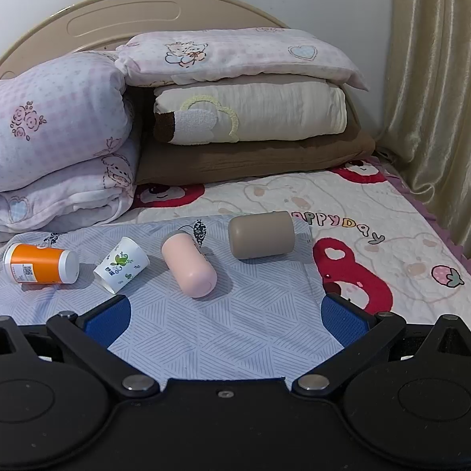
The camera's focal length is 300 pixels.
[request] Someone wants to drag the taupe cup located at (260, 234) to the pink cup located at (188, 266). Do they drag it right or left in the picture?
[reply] left
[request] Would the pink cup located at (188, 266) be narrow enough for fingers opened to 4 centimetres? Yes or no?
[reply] no
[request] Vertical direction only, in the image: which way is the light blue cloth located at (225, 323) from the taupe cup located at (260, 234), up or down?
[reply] down
